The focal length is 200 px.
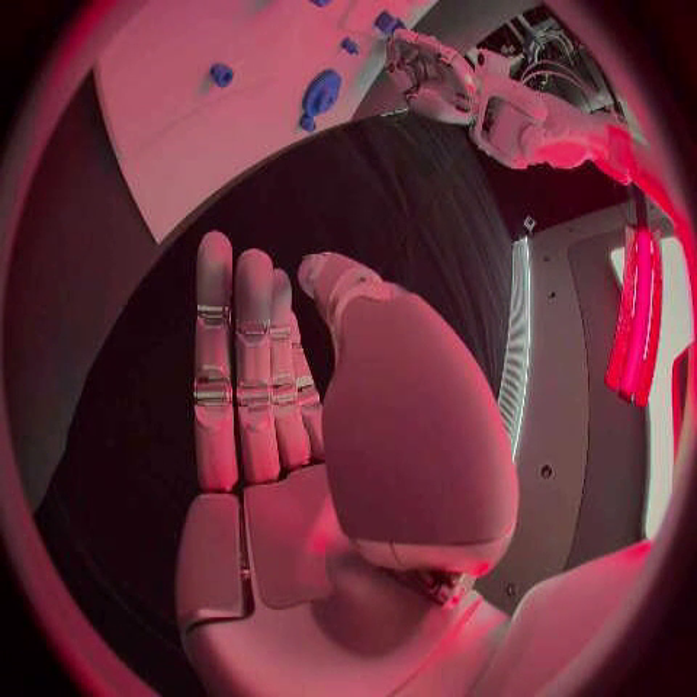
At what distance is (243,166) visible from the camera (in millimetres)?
193

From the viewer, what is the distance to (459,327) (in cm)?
94.9

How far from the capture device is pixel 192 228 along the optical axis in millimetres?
186
